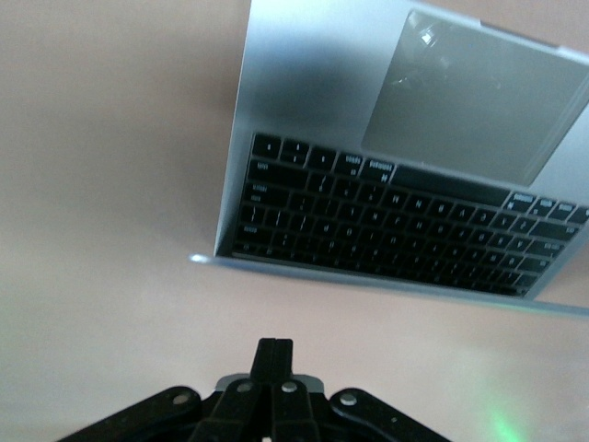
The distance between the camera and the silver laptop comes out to 24.2 cm.
